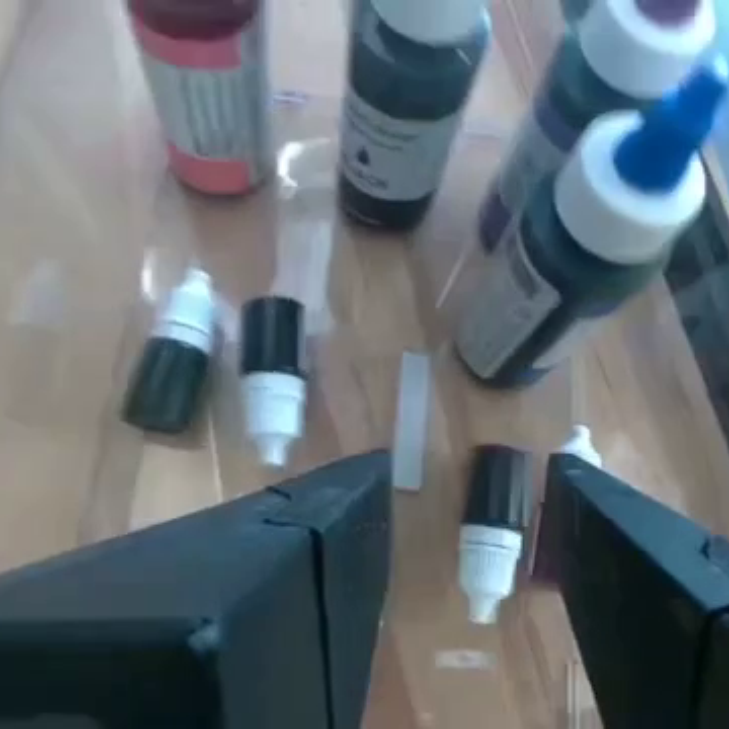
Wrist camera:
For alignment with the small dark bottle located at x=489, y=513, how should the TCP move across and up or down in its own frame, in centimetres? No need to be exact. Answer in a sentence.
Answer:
The alignment correction needed for the small dark bottle located at x=489, y=513 in the end effector's frame is 1 centimetre right and 5 centimetres down.
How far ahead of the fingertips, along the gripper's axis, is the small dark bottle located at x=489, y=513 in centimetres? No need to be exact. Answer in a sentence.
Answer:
Depth-wise, along the approach, the small dark bottle located at x=489, y=513 lies in front of the fingers by 6 centimetres.
